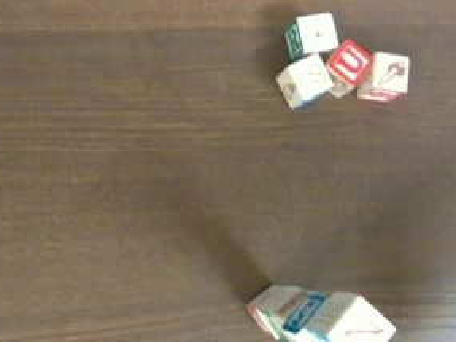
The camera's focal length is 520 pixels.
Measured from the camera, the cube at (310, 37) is 42 centimetres away.
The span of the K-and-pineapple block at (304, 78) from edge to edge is 4 centimetres.
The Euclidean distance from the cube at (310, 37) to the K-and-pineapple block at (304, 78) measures 4 centimetres.
